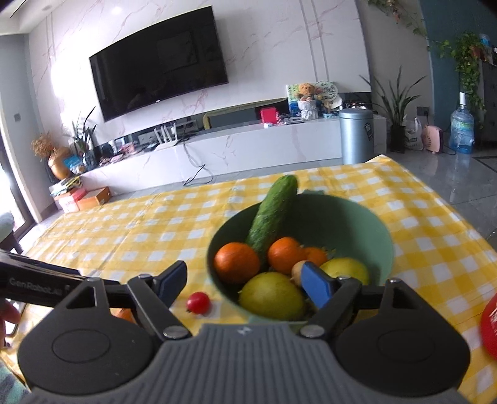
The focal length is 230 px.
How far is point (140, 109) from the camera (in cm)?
181.2
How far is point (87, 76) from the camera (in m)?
1.61
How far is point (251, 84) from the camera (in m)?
1.69
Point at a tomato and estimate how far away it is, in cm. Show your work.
Pixel: (199, 302)
Opposite edges: (187, 299), (211, 307)
Size in the image = √((211 - 187)² + (307 - 299)²) = 25 px
Physical size ≈ 3.0 cm
Depth = focal length × physical size / size in the image = 230 × 3.0 / 25 = 27.6 cm
